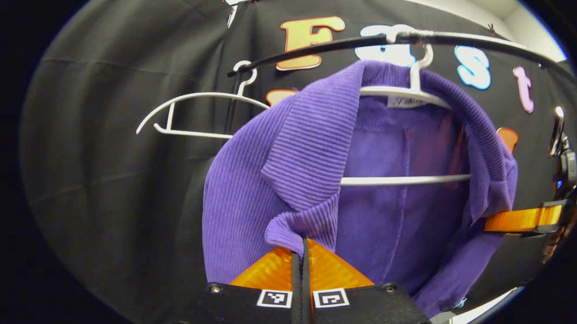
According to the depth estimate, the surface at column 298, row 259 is 10.3 cm from the camera.
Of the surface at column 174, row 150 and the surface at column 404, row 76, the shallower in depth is the surface at column 404, row 76.
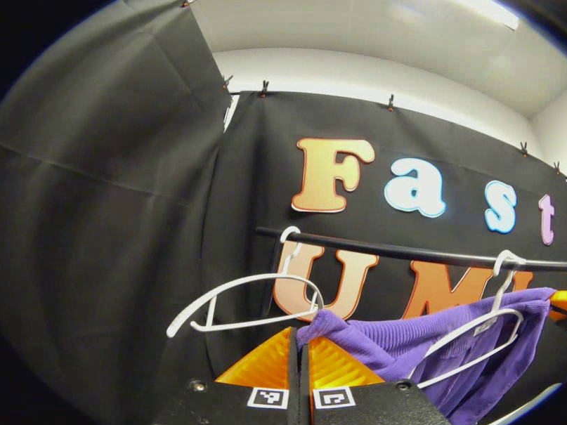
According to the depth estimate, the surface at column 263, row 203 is 77.8 cm from the camera.
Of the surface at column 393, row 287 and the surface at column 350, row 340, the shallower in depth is the surface at column 350, row 340.
